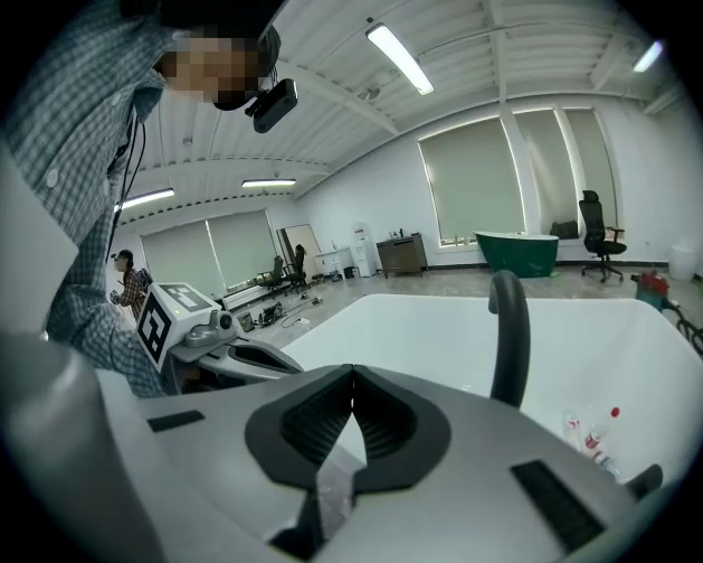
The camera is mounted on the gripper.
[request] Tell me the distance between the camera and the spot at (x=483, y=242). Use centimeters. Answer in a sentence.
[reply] In camera coordinates, the spot at (x=483, y=242) has a depth of 212 cm.
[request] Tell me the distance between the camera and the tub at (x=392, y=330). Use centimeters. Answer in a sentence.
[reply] In camera coordinates, the tub at (x=392, y=330) has a depth of 94 cm.
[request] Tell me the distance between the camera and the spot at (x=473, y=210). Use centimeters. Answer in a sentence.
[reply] In camera coordinates, the spot at (x=473, y=210) has a depth of 258 cm.
